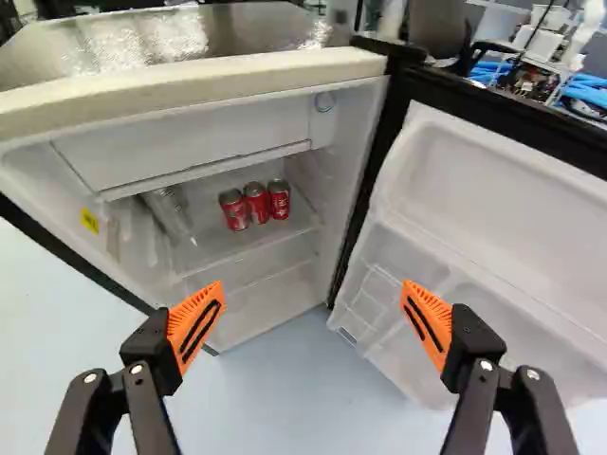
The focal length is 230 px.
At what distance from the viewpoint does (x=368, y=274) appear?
46.2cm

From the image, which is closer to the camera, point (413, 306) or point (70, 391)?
point (70, 391)

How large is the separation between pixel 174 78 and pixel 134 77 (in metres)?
0.04

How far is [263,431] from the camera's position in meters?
0.65

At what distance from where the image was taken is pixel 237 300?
2.774ft

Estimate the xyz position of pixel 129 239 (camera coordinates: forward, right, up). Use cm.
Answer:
(38.2, -31.1, -0.4)

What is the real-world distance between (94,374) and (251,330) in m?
0.76

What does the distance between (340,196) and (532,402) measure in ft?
1.43

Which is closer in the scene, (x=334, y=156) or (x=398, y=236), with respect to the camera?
(x=398, y=236)

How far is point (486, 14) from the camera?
2.38m

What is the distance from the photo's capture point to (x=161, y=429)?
80 mm

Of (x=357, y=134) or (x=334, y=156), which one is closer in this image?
(x=357, y=134)

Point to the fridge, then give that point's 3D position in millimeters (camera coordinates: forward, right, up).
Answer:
(205, 87), at (209, -100, 139)

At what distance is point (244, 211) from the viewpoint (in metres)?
0.57

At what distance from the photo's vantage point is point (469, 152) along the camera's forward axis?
0.882 ft

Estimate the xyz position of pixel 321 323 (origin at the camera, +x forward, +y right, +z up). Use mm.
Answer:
(852, 35, -326)

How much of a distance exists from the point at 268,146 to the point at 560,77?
9.609ft

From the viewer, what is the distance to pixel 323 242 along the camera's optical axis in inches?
26.80
